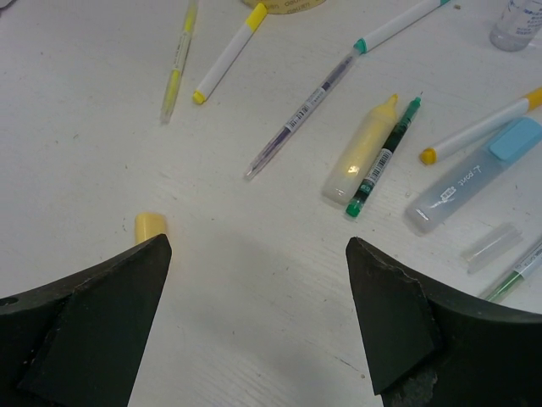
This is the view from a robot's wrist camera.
Query: So how far away from us is the spot at pixel (133, 315) in this picture in centimetres?
Result: 11.2 centimeters
Query: Between the spot at pixel (118, 339) and the spot at pixel (268, 114), which is at greater depth?
Result: the spot at pixel (268, 114)
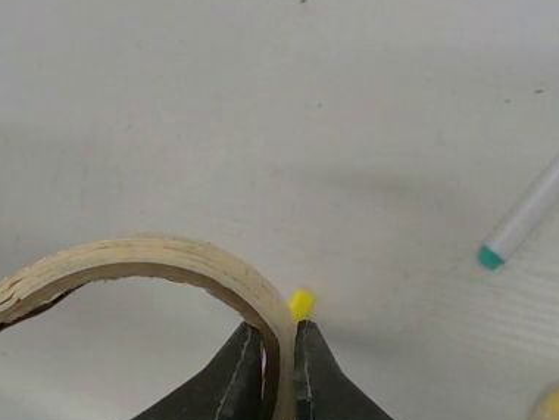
Query: So how far away from us is the spot at pixel (53, 239) in this picture in centimetres?
Result: 40.9 centimeters
Query: Between the spot at pixel (5, 323) and the spot at pixel (111, 299), which is at greater depth?
Result: the spot at pixel (111, 299)
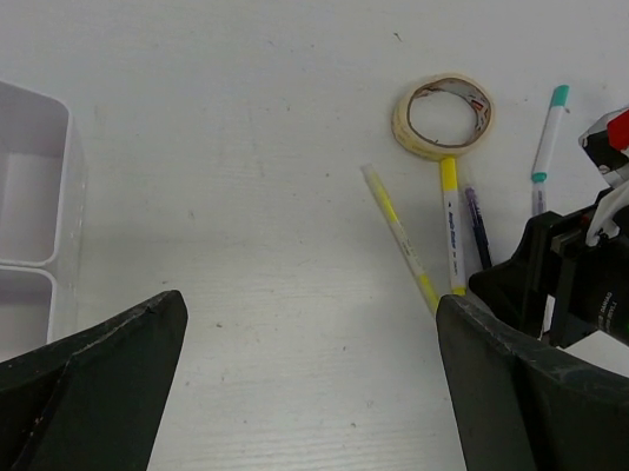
Query: So how far away from us is the spot at pixel (87, 460) in this picture in centimetres?
Result: 9.1 centimeters
Query: Between the spot at pixel (328, 81) and the spot at pixel (242, 289), which is at greater depth?
Result: the spot at pixel (328, 81)
